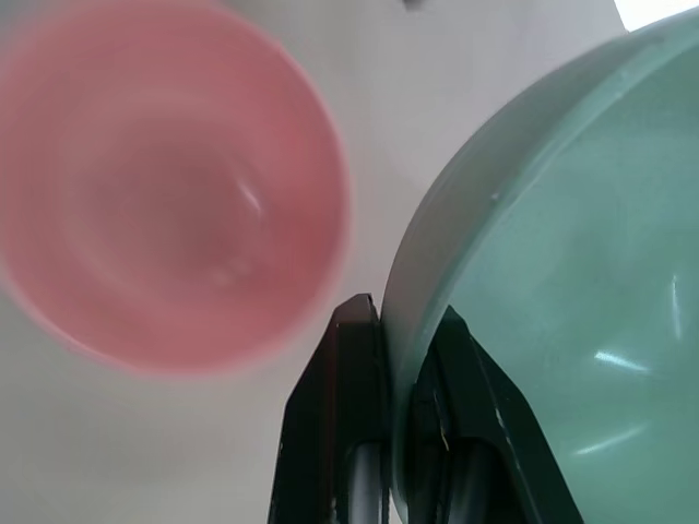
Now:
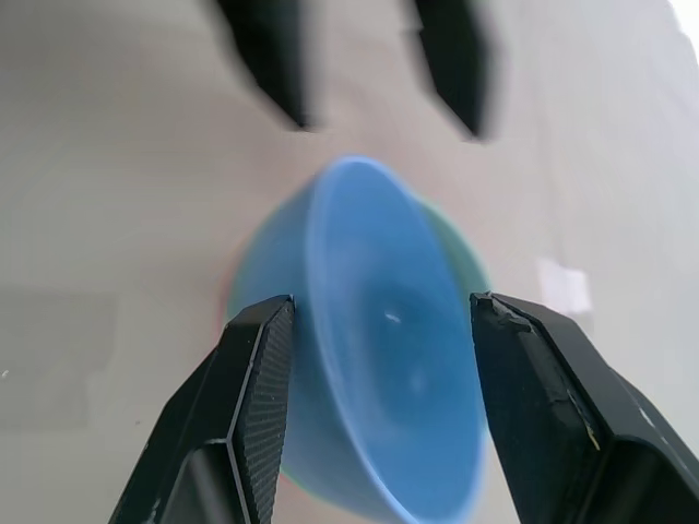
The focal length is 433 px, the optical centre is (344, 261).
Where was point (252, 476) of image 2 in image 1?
on the gripper
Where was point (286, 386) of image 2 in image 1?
on the gripper
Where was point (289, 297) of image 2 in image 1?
on the gripper
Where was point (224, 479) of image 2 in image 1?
on the gripper
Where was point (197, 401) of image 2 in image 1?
on the gripper
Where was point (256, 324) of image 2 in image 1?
on the gripper
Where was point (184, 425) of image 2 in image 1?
on the gripper
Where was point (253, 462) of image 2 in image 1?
on the gripper
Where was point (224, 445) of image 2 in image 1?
on the gripper
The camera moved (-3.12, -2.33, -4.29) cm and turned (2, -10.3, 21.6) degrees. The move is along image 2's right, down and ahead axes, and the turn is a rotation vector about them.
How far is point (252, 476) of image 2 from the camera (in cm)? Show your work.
Same point in image 1: it moves with the camera, so can't triangulate
Estimated depth ≈ 6.3 cm
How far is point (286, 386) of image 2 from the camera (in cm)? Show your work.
Same point in image 1: it moves with the camera, so can't triangulate
Estimated depth ≈ 8.2 cm
